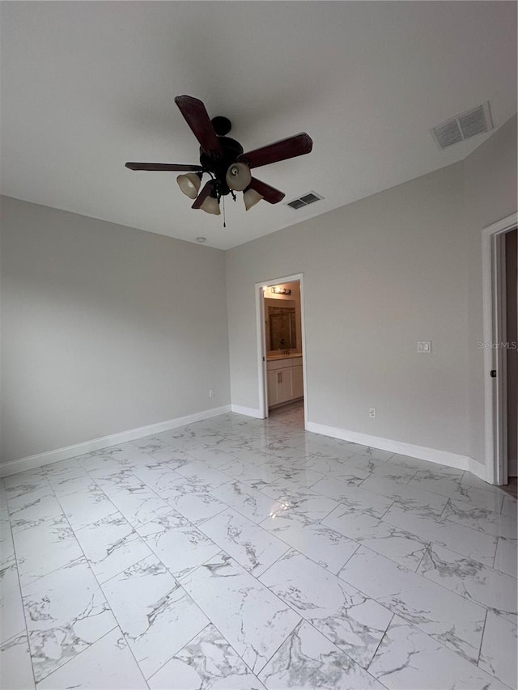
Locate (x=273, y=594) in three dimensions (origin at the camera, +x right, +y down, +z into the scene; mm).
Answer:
(77, 1289, 1459)

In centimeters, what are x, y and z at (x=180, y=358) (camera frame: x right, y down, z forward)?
(-122, 21, 436)

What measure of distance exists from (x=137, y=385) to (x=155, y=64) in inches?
131

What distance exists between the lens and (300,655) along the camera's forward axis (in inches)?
46.1

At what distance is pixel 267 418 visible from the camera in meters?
4.62

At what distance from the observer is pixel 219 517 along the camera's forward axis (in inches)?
82.7

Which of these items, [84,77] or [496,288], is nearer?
[84,77]

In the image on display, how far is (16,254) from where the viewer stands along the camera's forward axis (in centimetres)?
294

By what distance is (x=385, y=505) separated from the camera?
2.16 m

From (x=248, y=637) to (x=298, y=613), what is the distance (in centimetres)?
25

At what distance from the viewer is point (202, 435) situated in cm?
390

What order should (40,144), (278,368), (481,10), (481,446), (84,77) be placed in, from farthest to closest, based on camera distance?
(278,368) → (481,446) → (40,144) → (84,77) → (481,10)

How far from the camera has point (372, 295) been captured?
3.21 m

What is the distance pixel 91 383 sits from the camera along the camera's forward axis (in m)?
3.47

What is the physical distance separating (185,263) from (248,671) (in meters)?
4.30

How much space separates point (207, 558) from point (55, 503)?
156 centimetres

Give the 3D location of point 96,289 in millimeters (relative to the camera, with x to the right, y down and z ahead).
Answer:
(-2011, -692, 3498)

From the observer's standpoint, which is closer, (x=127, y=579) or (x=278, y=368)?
(x=127, y=579)

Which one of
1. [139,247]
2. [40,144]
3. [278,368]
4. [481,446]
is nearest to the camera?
[40,144]

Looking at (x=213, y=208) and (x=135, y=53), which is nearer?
(x=135, y=53)

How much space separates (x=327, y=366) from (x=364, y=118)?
2526mm

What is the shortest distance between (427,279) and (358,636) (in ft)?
9.14

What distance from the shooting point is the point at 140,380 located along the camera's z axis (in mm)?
3906
